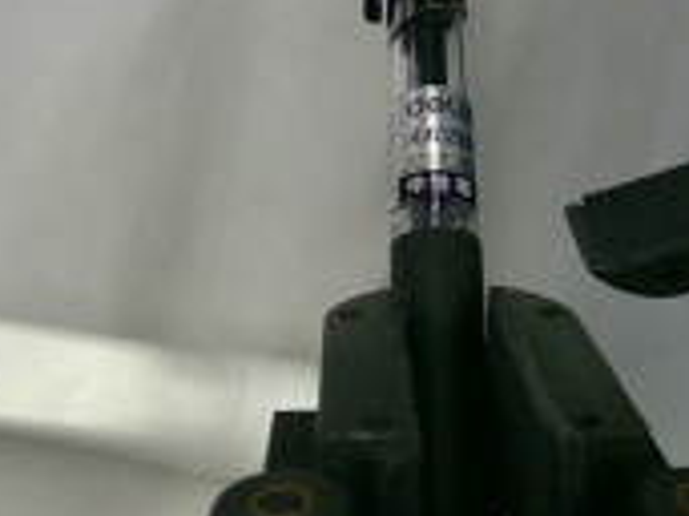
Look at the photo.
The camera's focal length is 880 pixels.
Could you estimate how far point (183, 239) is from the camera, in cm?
Approx. 18.9 centimeters
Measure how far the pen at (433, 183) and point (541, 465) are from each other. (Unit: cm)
Approx. 3.4 centimeters
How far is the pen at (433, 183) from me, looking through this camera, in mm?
Approx. 95 millimeters
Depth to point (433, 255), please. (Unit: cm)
Approx. 9.2 centimeters
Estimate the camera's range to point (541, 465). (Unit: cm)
Approx. 7.5 centimeters
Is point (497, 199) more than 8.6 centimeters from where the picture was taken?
Yes
